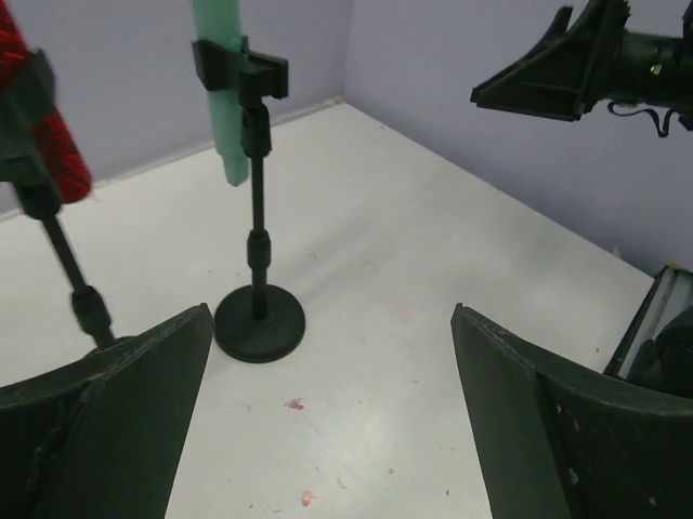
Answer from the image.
Comparing how far the point at x=135, y=294 and the point at x=30, y=413 are from the camera, the nearer is the point at x=30, y=413.
Out of the point at x=80, y=28 and the point at x=466, y=235, the one further from the camera is the point at x=466, y=235.
The direct distance between the point at x=135, y=294 and the point at x=500, y=495 works out to 0.515 m.
In this image, the depth of the point at x=166, y=428 is roughly 0.113 m.
The picture puts the point at x=74, y=45 at a depth of 0.542 m.
The depth of the point at x=500, y=495 is 0.104 m.
